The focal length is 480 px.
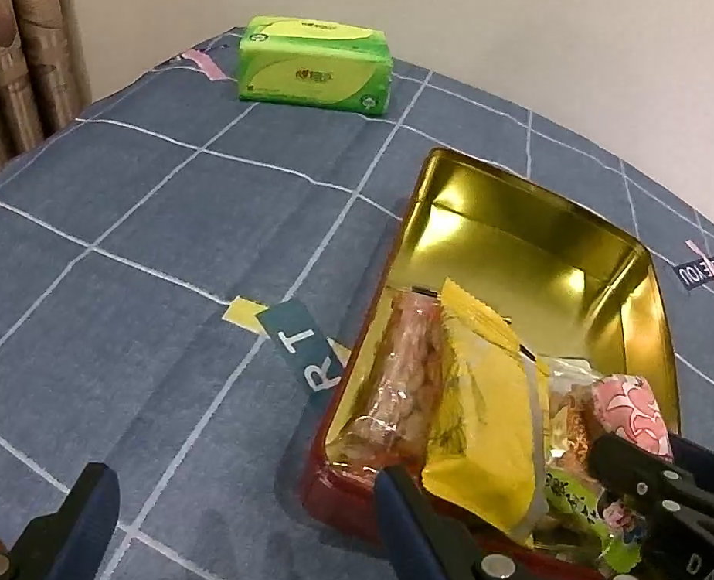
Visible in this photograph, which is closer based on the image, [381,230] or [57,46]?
[381,230]

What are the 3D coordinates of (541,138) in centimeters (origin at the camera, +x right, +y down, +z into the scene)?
(20.6, -16.4, 47.3)

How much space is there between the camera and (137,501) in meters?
0.166

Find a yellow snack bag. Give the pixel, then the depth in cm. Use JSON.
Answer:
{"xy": [477, 420], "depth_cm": 15.2}

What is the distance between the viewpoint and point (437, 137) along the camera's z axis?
0.414 m

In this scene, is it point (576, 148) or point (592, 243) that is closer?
point (592, 243)

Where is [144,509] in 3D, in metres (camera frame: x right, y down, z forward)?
(-0.085, 0.090, 0.165)

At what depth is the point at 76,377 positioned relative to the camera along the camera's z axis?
0.197 m

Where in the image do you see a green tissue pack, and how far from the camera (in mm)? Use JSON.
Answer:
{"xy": [315, 60], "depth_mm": 373}

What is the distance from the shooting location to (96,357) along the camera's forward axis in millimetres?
208

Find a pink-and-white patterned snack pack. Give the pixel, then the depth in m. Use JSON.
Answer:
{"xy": [632, 408], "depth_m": 0.176}

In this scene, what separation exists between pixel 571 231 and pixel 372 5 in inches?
14.65

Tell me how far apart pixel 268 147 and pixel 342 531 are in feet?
0.918

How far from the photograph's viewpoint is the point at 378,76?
0.385 m

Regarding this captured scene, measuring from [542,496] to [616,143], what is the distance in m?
0.494

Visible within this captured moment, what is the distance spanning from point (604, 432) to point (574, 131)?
17.52 inches

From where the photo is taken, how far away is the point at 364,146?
37.5cm

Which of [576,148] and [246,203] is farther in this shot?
[576,148]

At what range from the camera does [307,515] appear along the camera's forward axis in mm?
181

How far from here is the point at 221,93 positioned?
16.00 inches
